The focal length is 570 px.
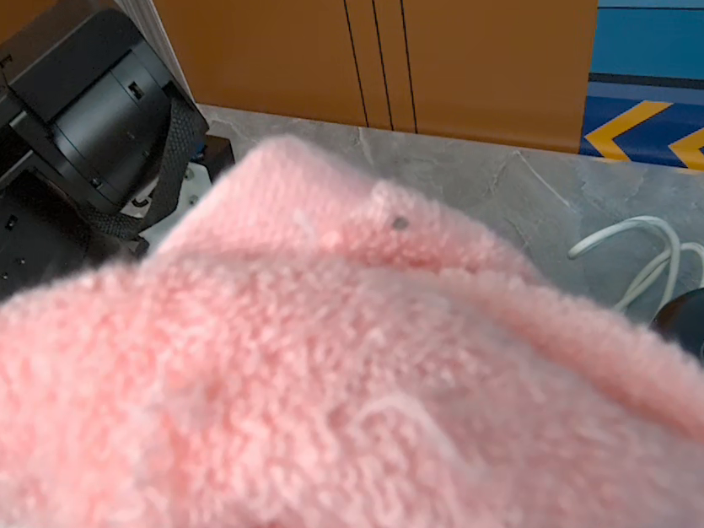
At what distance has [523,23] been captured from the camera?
63.4 centimetres

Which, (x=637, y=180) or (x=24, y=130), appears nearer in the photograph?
(x=24, y=130)

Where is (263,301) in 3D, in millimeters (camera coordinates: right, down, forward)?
(-10, 4, 65)

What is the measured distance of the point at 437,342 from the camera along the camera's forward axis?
6.4 cm

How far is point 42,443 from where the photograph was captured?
6.2 cm

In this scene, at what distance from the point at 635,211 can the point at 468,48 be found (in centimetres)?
24.8

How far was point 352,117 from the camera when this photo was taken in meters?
0.83

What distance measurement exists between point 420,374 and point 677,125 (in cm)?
67.8

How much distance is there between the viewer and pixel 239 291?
0.215 feet

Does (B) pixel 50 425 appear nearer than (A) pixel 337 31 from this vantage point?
Yes

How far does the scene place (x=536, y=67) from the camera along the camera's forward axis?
2.162 ft

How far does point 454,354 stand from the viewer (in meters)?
0.06

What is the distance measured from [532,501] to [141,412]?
0.04m

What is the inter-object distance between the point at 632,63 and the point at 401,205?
615 millimetres

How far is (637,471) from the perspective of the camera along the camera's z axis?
2.55 inches

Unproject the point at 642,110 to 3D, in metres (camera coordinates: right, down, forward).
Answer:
(0.305, -0.148, 0.641)

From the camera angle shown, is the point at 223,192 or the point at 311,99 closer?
the point at 223,192

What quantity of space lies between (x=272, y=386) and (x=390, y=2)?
2.257ft

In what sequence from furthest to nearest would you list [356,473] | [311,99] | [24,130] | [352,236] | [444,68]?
[311,99], [444,68], [24,130], [352,236], [356,473]

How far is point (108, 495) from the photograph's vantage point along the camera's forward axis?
0.186ft

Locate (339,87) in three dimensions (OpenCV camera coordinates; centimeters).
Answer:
(-2.0, -22.2, 80.0)

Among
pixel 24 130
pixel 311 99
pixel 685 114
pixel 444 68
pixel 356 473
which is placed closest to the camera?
pixel 356 473

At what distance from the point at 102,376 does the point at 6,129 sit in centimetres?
19.4
